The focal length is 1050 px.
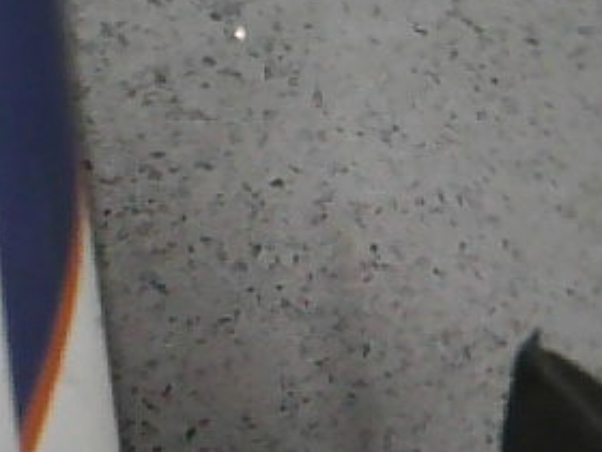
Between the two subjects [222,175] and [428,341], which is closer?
[222,175]

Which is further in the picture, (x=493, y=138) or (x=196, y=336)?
(x=493, y=138)

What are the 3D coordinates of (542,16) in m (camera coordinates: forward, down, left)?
(0.269, -0.052, -0.059)

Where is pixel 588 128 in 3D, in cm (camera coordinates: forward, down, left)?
(27.8, -2.5, -7.1)

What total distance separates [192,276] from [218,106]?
38 millimetres

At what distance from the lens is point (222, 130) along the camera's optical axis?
0.235 meters

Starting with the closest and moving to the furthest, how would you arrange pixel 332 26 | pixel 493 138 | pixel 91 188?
pixel 91 188, pixel 332 26, pixel 493 138

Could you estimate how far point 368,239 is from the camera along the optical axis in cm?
25.2

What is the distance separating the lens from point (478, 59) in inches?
10.32

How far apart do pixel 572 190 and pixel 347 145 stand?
64 mm

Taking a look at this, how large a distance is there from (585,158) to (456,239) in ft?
0.139

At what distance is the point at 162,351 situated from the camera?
232 millimetres

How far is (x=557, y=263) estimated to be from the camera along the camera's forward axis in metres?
0.276

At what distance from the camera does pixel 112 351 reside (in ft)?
0.744

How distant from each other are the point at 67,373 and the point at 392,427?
108mm

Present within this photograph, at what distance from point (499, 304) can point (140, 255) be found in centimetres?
9.3

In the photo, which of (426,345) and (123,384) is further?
(426,345)

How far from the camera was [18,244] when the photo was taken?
16.3 cm

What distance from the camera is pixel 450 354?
0.264 meters

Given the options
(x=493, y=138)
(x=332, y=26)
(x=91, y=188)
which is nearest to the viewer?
(x=91, y=188)

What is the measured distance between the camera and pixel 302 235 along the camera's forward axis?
0.804 feet

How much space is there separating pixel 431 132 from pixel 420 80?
0.013 meters

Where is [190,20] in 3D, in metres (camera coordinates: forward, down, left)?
(0.230, -0.045, 0.024)
